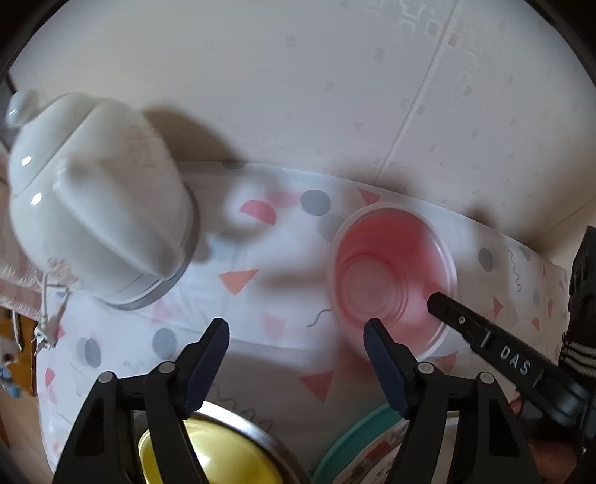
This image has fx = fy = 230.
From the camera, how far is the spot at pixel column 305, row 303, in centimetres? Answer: 18.3 cm.
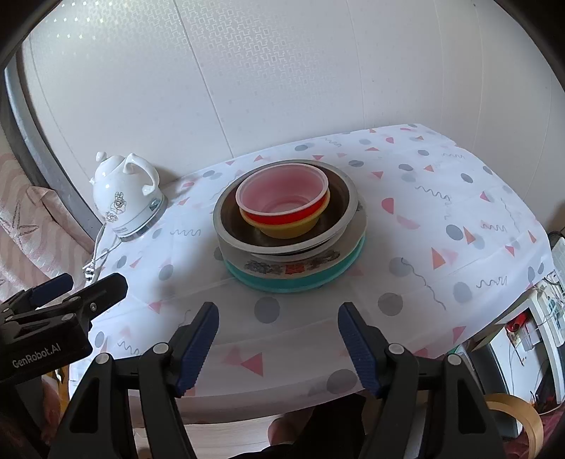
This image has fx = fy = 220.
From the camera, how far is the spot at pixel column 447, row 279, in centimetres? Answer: 19.5 cm.
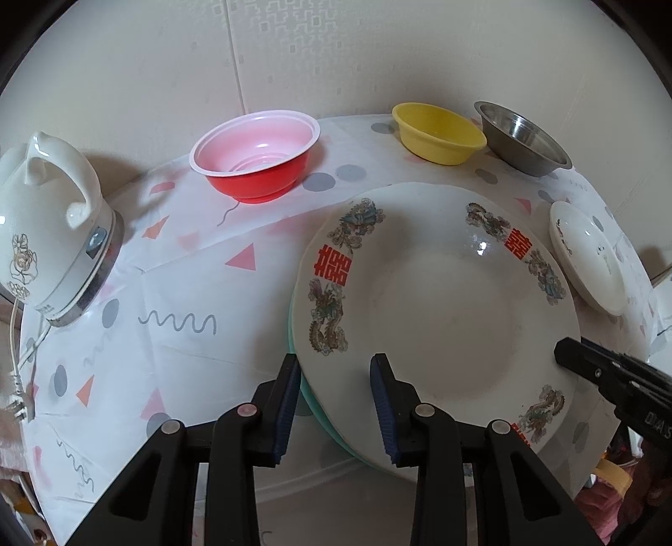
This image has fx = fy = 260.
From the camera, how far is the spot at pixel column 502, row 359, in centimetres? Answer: 13.7 cm.
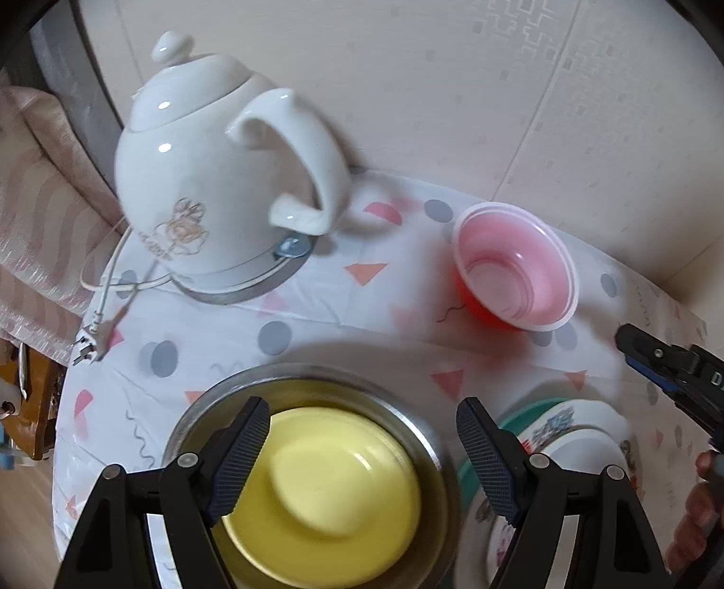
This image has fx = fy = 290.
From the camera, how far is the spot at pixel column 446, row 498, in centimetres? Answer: 12.0 cm.
